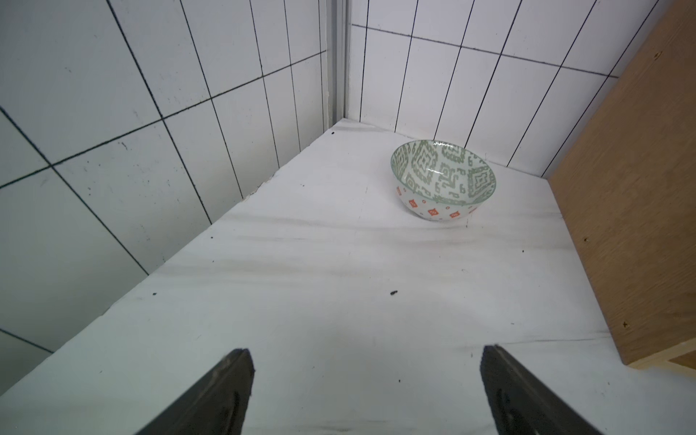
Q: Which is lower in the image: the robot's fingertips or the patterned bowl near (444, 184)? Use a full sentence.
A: In the image, the robot's fingertips appear lower than the patterned bowl near (444, 184).
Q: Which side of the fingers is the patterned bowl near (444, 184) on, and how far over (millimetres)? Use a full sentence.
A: The left/right gap between the gripper fingers and the patterned bowl near (444, 184) measures 110 mm to the right.
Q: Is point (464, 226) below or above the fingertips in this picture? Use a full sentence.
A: In the picture, point (464, 226) is above the fingertips.
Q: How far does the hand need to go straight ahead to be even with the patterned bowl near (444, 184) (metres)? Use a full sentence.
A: Projected onto the approach axis, the distance from the fingertips to the patterned bowl near (444, 184) comes to 0.238 m.
